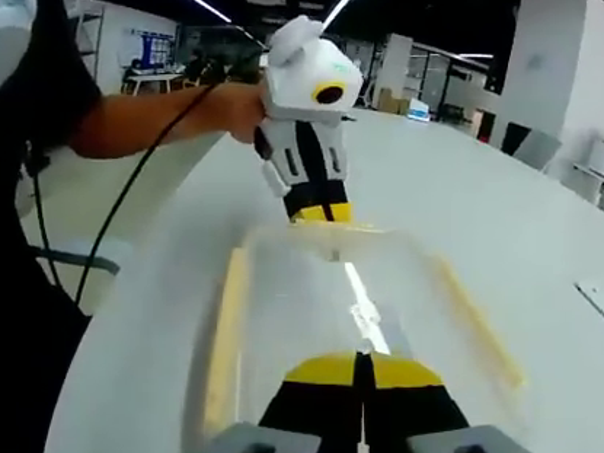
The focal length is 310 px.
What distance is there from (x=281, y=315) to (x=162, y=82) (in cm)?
614.1

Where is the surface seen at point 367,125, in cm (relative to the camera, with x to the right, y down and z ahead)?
(25.9, -41.3, 119.0)

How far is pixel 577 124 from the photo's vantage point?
1834 mm

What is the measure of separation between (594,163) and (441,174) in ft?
7.543

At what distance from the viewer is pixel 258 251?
1.108 ft

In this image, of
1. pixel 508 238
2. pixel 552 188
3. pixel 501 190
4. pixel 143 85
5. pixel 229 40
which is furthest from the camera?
pixel 229 40

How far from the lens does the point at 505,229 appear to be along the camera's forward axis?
448 millimetres

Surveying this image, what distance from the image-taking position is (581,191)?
207.1 centimetres

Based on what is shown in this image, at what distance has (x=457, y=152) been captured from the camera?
989 mm

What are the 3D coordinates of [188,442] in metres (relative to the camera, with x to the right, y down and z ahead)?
(-0.078, 0.131, 0.147)

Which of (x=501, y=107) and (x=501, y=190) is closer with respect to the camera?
(x=501, y=190)

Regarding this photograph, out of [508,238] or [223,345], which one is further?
[508,238]

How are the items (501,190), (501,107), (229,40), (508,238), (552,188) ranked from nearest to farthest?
(508,238), (501,190), (552,188), (501,107), (229,40)

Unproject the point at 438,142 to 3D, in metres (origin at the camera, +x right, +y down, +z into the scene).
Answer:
(0.545, -0.347, 1.123)

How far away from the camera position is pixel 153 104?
12.26 inches

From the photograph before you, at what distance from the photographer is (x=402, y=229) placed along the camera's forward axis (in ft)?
1.347

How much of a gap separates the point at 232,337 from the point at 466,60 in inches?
266.56

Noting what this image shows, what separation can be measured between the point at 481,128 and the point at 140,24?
6454 mm

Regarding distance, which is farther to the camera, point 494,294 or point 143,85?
point 143,85

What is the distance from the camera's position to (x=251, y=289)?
0.927ft

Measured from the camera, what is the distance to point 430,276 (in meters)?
0.320

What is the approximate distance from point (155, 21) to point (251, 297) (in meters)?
7.201

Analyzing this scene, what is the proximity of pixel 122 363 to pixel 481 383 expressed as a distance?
278 millimetres
